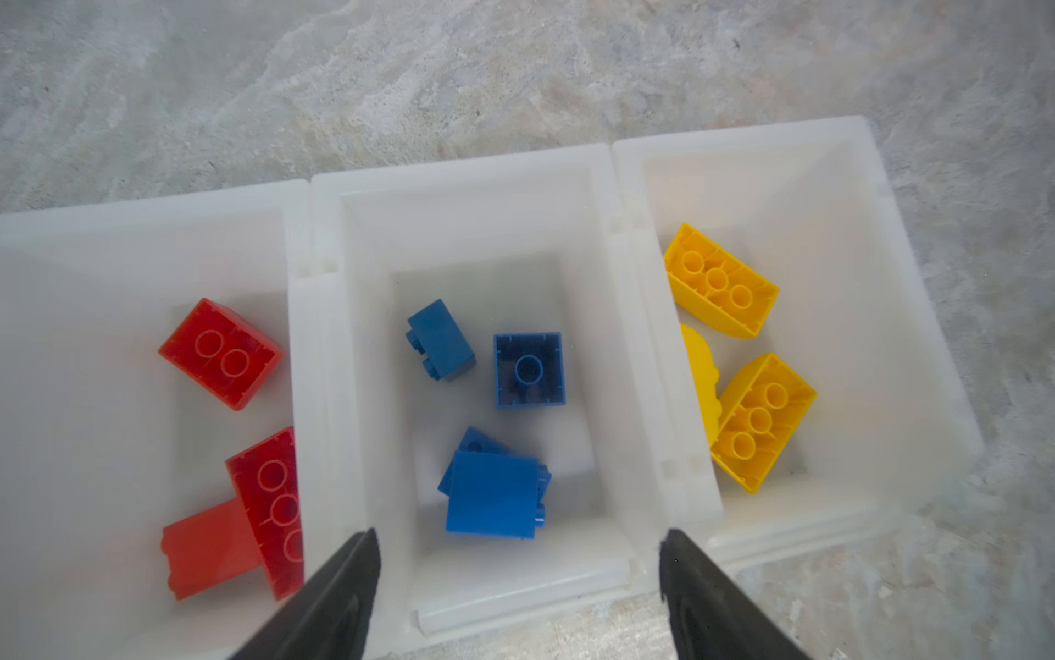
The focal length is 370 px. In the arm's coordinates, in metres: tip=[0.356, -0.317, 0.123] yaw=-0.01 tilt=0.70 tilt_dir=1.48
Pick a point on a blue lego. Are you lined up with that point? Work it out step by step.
Blue lego: at (434, 335)
Going straight down, the gripper lands at: (510, 496)
Offset right in the picture: about -0.037 m
Offset up in the picture: about 0.067 m
Picture right, in the arm's axes = (cos(yaw), sin(yaw)) = (cos(-0.01), sin(-0.01)) = (1.000, -0.010)
Picture up, in the arm's axes = (-sin(yaw), cos(yaw)) = (0.010, 1.000)
Move = offset right * picture right + offset up * picture up = -0.037 * (1.000, -0.010) + 0.067 * (0.010, 1.000) = (-0.036, 0.067) m
New position = tip + move = (0.356, -0.317) + (-0.036, 0.067) = (0.320, -0.250) m
Length of the move = sqrt((-0.036)^2 + 0.067^2) = 0.076 m
Lined up (within 0.02 m)? 0.076 >= 0.02, so no
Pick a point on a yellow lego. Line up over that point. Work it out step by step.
Yellow lego: at (720, 290)
Going straight down, the gripper lands at: (510, 496)
Offset right in the picture: about 0.115 m
Offset up in the picture: about 0.095 m
Picture right, in the arm's axes = (cos(yaw), sin(yaw)) = (cos(-0.01), sin(-0.01)) = (1.000, -0.010)
Picture up, in the arm's axes = (-sin(yaw), cos(yaw)) = (0.010, 1.000)
Move = offset right * picture right + offset up * picture up = 0.115 * (1.000, -0.010) + 0.095 * (0.010, 1.000) = (0.116, 0.094) m
New position = tip + move = (0.356, -0.317) + (0.116, 0.094) = (0.472, -0.223) m
Length of the move = sqrt(0.116^2 + 0.094^2) = 0.149 m
Lined up already (within 0.02 m)? 0.149 >= 0.02, so no
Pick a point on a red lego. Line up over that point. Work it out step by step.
Red lego: at (217, 349)
Going straight down, the gripper lands at: (510, 496)
Offset right in the picture: about -0.145 m
Offset up in the picture: about 0.063 m
Picture right, in the arm's axes = (cos(yaw), sin(yaw)) = (cos(-0.01), sin(-0.01)) = (1.000, -0.010)
Picture up, in the arm's axes = (-sin(yaw), cos(yaw)) = (0.010, 1.000)
Move = offset right * picture right + offset up * picture up = -0.145 * (1.000, -0.010) + 0.063 * (0.010, 1.000) = (-0.144, 0.064) m
New position = tip + move = (0.356, -0.317) + (-0.144, 0.064) = (0.212, -0.253) m
Length of the move = sqrt((-0.144)^2 + 0.064^2) = 0.158 m
Lined up already (within 0.02 m)? 0.158 >= 0.02, so no
